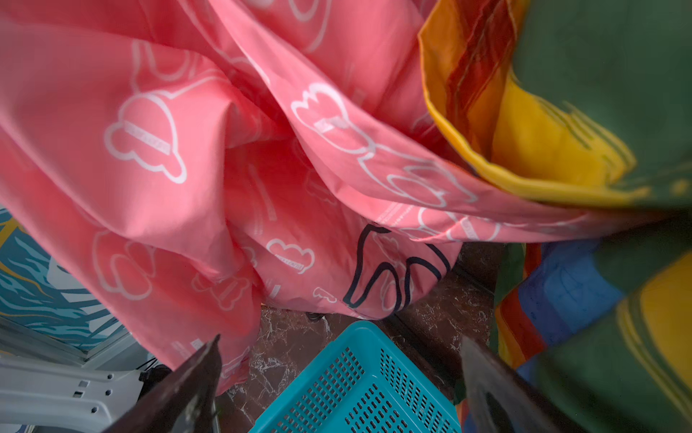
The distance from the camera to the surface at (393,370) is 35.8 centimeters.
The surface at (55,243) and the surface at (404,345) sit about 46.3 centimeters from each other.
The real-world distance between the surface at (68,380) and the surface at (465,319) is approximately 57.4 centimeters.
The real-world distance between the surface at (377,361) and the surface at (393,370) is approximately 3.7 centimeters.
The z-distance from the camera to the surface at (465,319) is 44.2 centimeters.
